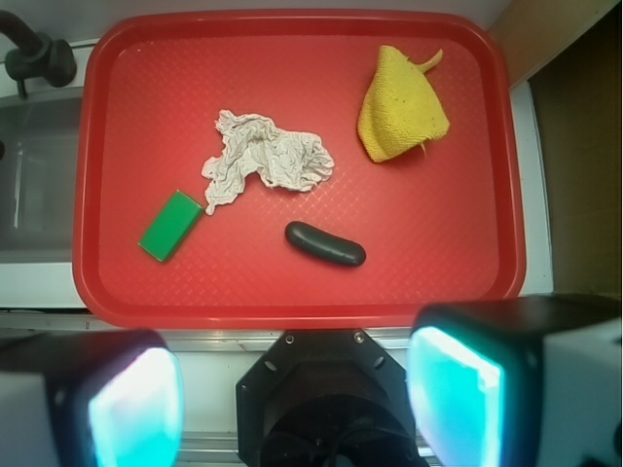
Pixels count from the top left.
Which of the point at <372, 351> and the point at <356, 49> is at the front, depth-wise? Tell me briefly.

The point at <372, 351> is nearer the lens.

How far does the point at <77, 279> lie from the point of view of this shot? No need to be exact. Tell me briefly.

Close to 28 cm.

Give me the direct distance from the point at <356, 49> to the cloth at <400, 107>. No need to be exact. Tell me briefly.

About 10 cm.

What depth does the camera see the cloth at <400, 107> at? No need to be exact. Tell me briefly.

It's roughly 26 cm from the lens.

